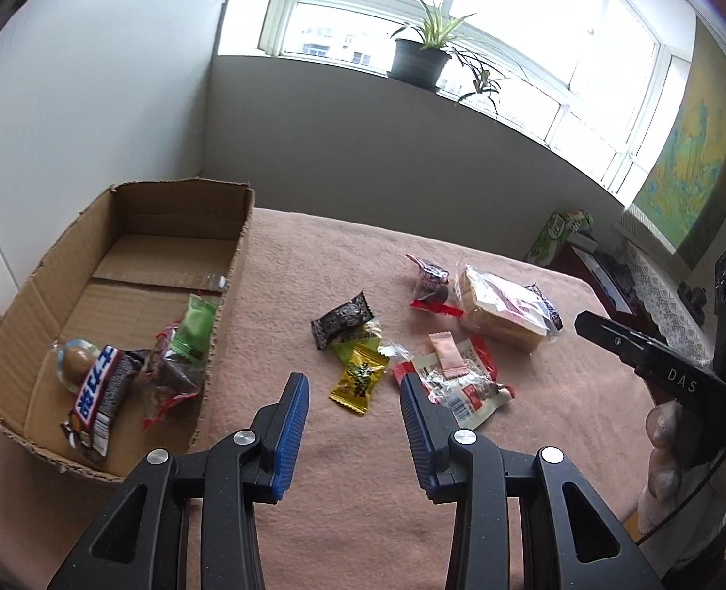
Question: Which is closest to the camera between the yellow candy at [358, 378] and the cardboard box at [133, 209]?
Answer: yellow candy

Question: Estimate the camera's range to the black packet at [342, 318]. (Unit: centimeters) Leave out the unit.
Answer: 23

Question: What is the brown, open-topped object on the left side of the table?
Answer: It is a cardboard box.

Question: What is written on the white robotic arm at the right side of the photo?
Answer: The arm at the right is black rather than white, and it bears the letters "DAS".

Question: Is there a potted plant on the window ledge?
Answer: Yes, there is.

